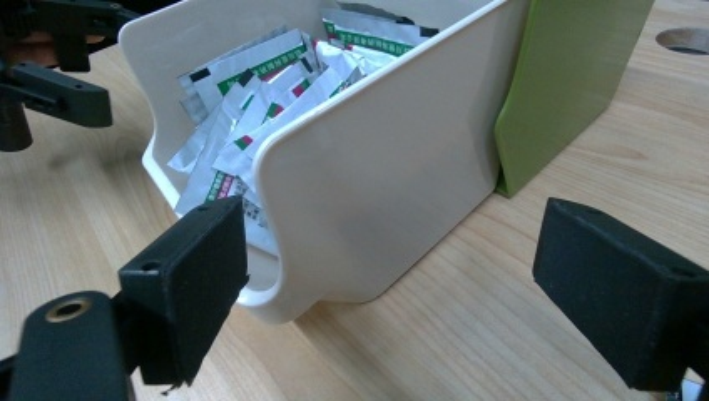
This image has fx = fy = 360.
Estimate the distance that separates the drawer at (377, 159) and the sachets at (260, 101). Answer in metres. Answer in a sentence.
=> distance from the drawer at (377, 159) to the sachets at (260, 101) is roughly 0.098 m
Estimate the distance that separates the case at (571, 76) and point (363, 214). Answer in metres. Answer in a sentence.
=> distance from the case at (571, 76) to point (363, 214) is roughly 0.129 m
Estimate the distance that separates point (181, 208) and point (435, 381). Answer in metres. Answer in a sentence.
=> distance from point (181, 208) to point (435, 381) is roughly 0.127 m
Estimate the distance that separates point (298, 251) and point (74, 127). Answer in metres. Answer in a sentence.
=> distance from point (298, 251) to point (74, 127) is roughly 0.343 m
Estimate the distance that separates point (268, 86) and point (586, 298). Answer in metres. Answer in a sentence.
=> distance from point (268, 86) to point (586, 298) is roughly 0.176 m
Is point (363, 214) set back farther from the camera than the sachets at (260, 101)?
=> No.
